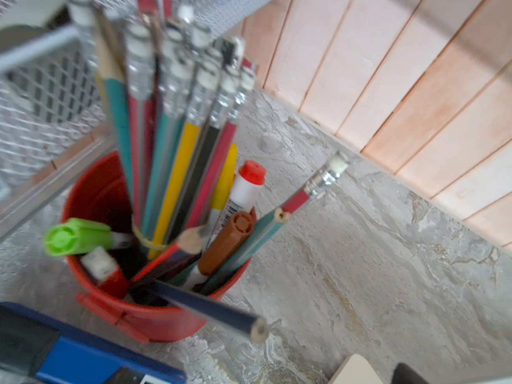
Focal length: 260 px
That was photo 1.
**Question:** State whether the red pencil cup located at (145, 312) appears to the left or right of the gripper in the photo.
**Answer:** left

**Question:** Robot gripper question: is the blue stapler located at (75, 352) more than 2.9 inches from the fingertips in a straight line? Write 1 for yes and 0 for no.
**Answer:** 1

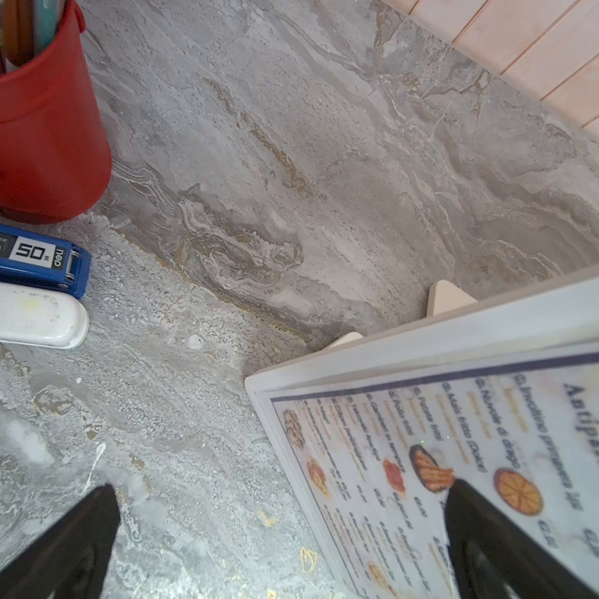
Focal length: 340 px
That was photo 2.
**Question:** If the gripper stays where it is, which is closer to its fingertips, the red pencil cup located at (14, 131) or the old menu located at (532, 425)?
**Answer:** old menu

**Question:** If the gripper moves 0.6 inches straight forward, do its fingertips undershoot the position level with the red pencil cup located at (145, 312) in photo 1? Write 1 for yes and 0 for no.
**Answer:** 1

